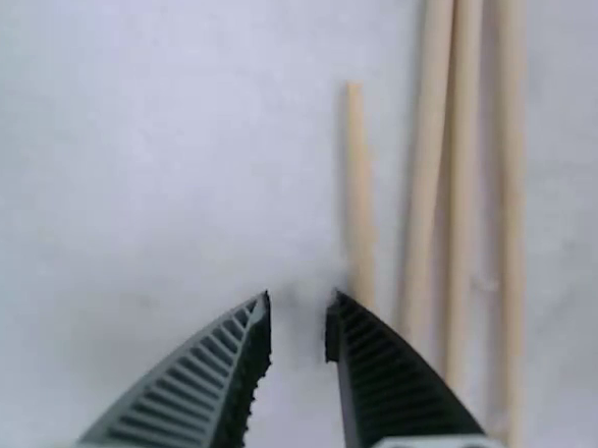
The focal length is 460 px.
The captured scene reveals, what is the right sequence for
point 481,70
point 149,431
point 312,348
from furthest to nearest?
point 312,348 > point 481,70 > point 149,431

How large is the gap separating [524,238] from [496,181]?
0.017 m

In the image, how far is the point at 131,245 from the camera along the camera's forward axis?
123 mm

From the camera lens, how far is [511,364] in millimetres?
126

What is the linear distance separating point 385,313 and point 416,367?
0.029 m

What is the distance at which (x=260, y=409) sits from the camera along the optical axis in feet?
0.440

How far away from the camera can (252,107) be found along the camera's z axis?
0.365 ft

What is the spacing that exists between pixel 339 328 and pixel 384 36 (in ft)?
0.227

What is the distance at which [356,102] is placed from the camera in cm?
11.0

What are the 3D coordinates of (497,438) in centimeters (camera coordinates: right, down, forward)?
(5.7, 6.2, 13.2)

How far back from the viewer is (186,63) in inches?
4.31

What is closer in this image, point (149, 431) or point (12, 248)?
point (149, 431)

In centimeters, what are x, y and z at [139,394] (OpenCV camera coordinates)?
(-3.2, 3.4, 9.1)

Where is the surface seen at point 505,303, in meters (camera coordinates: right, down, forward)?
(0.054, 0.021, 0.121)

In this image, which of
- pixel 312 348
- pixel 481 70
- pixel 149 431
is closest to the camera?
pixel 149 431

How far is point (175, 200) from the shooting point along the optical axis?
0.119 metres

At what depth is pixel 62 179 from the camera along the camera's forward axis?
0.119 meters

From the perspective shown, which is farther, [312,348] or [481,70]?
[312,348]

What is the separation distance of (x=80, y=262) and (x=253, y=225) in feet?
0.159

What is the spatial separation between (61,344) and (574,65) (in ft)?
0.493

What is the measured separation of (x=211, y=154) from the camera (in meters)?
0.115

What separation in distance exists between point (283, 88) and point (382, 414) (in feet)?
0.245

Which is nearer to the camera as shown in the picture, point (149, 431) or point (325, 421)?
point (149, 431)
